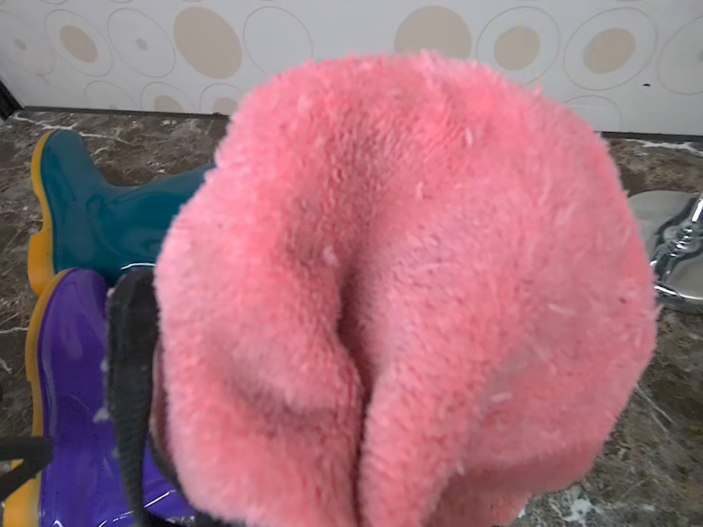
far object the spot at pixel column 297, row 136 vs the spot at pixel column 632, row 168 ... spot at pixel column 632, row 168
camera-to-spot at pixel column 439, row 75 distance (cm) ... 8.0
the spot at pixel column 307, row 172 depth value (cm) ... 7.4
